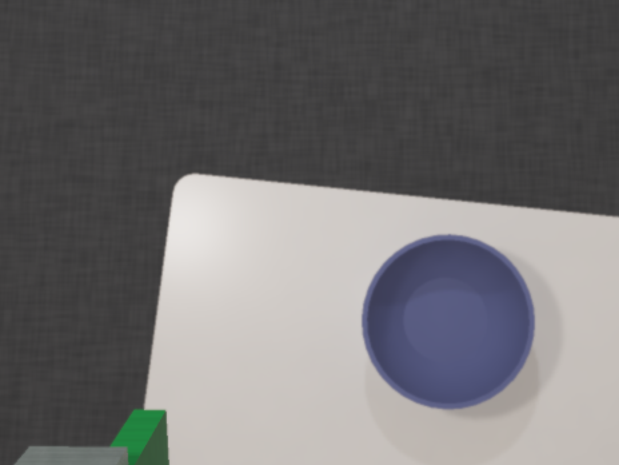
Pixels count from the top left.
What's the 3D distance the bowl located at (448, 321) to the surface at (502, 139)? The straight-line distance between the bowl located at (448, 321) and the surface at (502, 139) is 0.110 meters.
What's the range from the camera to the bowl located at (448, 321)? The image puts the bowl located at (448, 321) at a depth of 0.447 meters.
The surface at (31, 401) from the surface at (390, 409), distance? Taking depth into account, the surface at (31, 401) and the surface at (390, 409) are 0.203 meters apart.
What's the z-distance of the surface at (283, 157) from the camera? The camera is separated from the surface at (283, 157) by 0.473 meters.
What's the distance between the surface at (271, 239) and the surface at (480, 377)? The distance of the surface at (271, 239) from the surface at (480, 377) is about 0.142 meters.
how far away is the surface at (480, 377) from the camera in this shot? Relative to the camera, the surface at (480, 377) sits at a depth of 0.431 meters.
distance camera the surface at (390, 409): The estimated depth of the surface at (390, 409) from the camera is 0.451 meters.
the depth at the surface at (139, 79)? The z-distance from the camera to the surface at (139, 79) is 0.487 meters.
